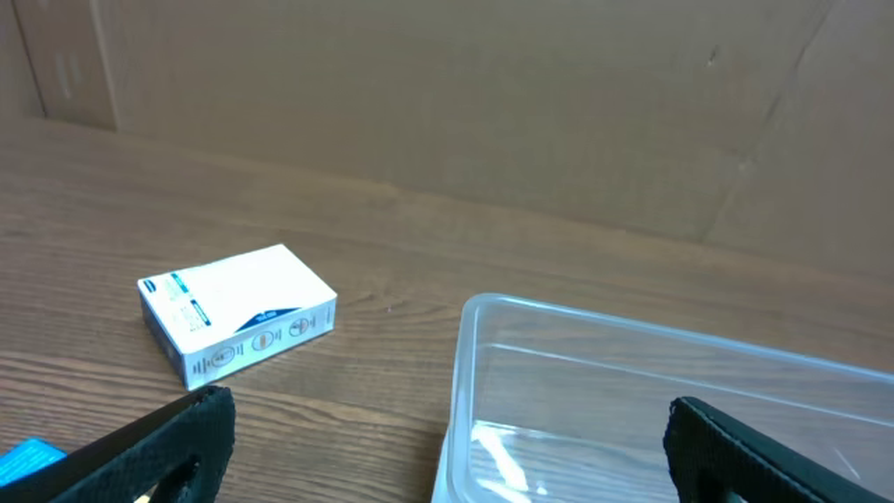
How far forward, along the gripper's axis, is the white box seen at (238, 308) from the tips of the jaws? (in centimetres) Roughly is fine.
Roughly 18 centimetres.
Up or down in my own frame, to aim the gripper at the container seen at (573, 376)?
Down.
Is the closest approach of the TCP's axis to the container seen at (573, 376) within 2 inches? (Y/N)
N.
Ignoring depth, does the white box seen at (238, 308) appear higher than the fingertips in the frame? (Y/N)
Y.
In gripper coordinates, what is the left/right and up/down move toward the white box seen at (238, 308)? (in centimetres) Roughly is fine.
14 centimetres to the left; 9 centimetres down.
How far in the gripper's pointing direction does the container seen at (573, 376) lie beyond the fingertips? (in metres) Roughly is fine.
Roughly 0.15 metres.
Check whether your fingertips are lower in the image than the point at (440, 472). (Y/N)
N.
